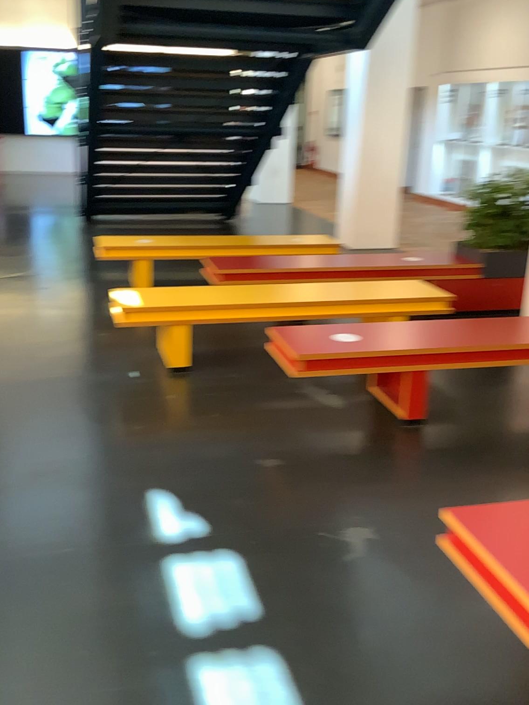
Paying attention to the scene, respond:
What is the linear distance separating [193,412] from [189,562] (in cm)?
139

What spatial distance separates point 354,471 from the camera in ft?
11.6

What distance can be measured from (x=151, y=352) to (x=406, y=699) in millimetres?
3105

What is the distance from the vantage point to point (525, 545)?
2156mm

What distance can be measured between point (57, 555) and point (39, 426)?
3.89 ft

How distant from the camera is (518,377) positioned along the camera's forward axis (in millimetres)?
4755

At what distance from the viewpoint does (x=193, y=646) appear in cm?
236

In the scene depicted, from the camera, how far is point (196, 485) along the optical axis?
3.34 meters

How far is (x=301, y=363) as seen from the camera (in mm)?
3821

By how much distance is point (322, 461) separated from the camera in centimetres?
362

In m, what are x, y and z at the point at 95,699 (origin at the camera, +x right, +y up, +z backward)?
(-0.48, -0.97, -2.14)

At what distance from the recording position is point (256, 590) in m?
2.64

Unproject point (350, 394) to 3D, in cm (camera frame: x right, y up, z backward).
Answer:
(51, -25, -446)

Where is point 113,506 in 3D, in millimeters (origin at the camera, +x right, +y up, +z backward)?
(-631, -641, -3119)

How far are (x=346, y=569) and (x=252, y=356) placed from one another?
236 centimetres

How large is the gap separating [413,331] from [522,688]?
2.20m

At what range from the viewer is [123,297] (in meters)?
4.73
